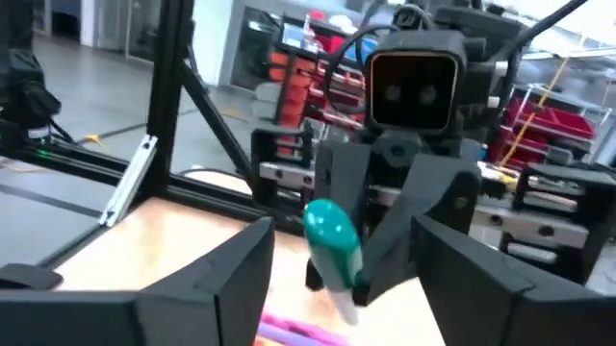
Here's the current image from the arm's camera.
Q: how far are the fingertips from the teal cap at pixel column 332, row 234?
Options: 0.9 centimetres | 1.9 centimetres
1.9 centimetres
